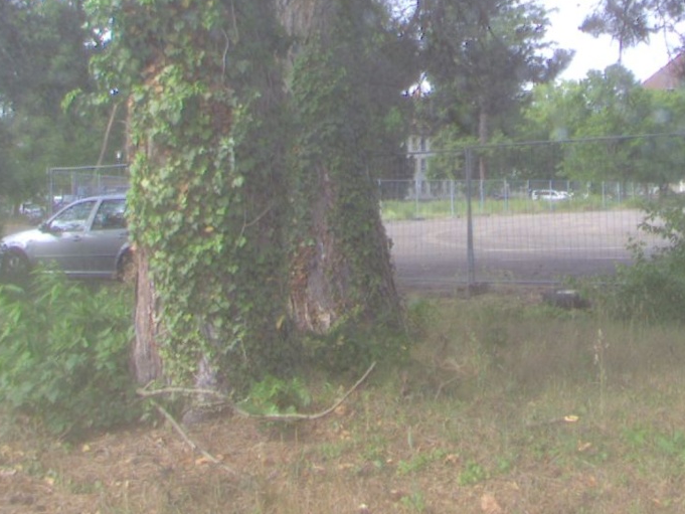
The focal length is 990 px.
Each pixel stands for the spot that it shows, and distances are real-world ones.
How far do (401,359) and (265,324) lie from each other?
100 cm

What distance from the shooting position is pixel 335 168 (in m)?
6.99

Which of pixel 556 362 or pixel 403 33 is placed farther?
pixel 403 33

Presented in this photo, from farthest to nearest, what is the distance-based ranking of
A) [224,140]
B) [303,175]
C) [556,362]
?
[556,362] > [303,175] > [224,140]

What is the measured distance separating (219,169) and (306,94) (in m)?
2.44

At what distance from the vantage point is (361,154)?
7230 millimetres

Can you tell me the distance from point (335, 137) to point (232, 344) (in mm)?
2581

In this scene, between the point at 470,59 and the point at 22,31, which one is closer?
the point at 22,31

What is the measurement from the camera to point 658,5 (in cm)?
1259

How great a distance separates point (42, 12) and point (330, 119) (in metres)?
5.81

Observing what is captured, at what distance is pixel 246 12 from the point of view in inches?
192

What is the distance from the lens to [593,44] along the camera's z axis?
13.1 m

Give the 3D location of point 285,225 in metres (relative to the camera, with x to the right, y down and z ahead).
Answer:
(-0.29, -0.15, 5.04)

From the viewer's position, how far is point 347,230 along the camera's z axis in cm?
697

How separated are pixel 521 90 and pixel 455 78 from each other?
116cm

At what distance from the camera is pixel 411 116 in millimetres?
14855

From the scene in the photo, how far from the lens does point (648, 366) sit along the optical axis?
20.2 ft

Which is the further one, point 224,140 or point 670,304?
point 670,304

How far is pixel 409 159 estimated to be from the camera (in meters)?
14.4

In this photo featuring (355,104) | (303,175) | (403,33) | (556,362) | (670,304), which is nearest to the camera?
(303,175)

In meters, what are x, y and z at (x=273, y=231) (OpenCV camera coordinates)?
(-0.35, -0.13, 4.98)

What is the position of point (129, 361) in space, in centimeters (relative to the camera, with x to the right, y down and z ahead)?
(-111, 52, 525)

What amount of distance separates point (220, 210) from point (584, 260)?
53.3 ft
